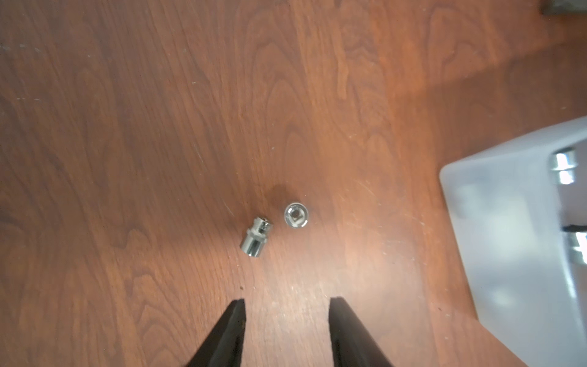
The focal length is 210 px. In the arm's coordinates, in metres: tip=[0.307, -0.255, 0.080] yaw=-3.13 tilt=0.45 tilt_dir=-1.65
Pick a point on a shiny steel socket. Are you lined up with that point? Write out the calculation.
Shiny steel socket: at (253, 242)
Going straight down, the gripper lands at: (285, 254)
Error right in the image: about -0.023 m
Error up in the image: about 0.013 m
Image right, in the arm's axes = (cos(yaw), sin(yaw)) = (cos(-3.13), sin(-3.13)) = (-1.000, -0.012)
Image up, in the arm's axes = (-sin(yaw), cos(yaw)) = (0.012, -1.000)
Move = error right * image right + error up * image up = -0.023 * (-1.000, -0.012) + 0.013 * (0.012, -1.000) = (0.023, -0.013) m
New position = tip + move = (0.307, -0.255) + (0.023, -0.013) = (0.330, -0.268) m
Distance to move = sqrt(0.023^2 + (-0.013)^2) = 0.026 m
Lined up (within 0.02 m)? 0.026 >= 0.02, so no
